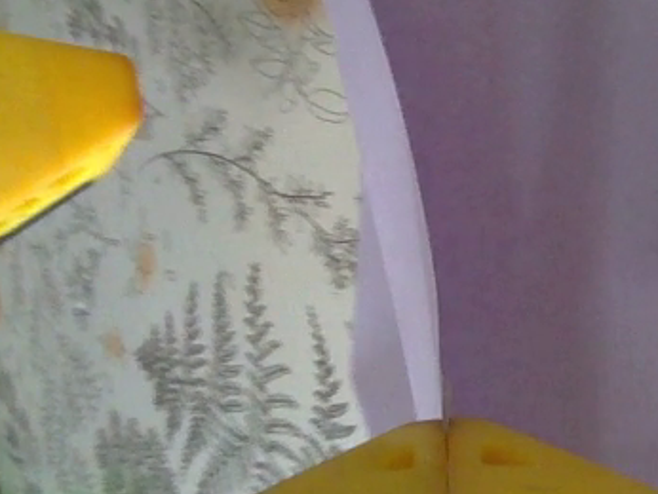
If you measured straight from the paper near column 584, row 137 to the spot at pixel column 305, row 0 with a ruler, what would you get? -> About 109 mm
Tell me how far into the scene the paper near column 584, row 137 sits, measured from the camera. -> About 123 mm
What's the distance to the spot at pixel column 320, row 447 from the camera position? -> About 209 mm
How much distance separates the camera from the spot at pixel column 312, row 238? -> About 208 mm
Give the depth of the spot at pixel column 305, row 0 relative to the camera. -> About 205 mm
